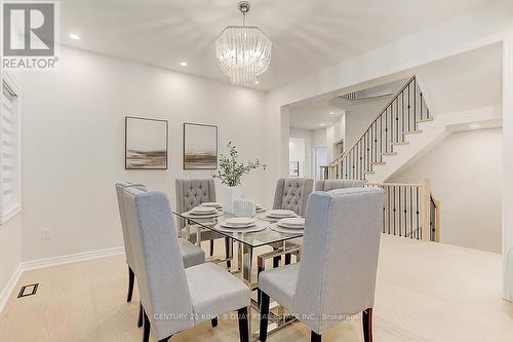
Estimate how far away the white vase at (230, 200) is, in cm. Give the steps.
Edges: (231, 186), (231, 214)
Physical size ≈ 26.0 cm
Size in pixels = 214 − 186 = 28 px
Focal length ≈ 260 px
Depth = focal length × physical size / size in pixels = 260 × 26.0 / 28 = 241.4 cm
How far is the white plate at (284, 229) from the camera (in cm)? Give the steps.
Edges: (268, 227), (303, 232)
Physical size ≈ 24.9 cm
Size in pixels = √((303 − 268)² + (232 − 227)²) = 35 px
Depth = focal length × physical size / size in pixels = 260 × 24.9 / 35 = 185.0 cm
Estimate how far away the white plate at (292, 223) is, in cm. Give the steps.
Edges: (276, 222), (304, 222)
Physical size ≈ 20.7 cm
Size in pixels = 304 − 276 = 28 px
Depth = focal length × physical size / size in pixels = 260 × 20.7 / 28 = 192.2 cm
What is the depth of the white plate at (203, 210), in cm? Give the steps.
Edges: (188, 211), (218, 211)
Physical size ≈ 26.5 cm
Size in pixels = 218 − 188 = 30 px
Depth = focal length × physical size / size in pixels = 260 × 26.5 / 30 = 229.7 cm
